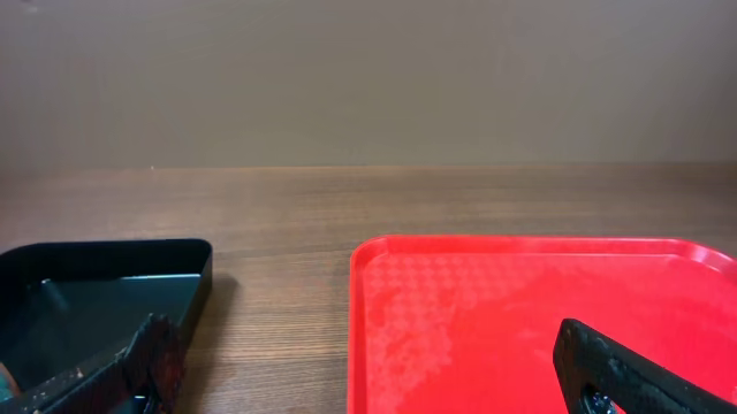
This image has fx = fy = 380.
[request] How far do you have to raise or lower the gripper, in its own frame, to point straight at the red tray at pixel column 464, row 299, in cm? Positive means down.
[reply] 15.9
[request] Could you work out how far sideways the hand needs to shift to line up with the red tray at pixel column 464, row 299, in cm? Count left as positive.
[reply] -9.0
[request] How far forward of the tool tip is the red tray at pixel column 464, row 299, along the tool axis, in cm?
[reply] 20.6
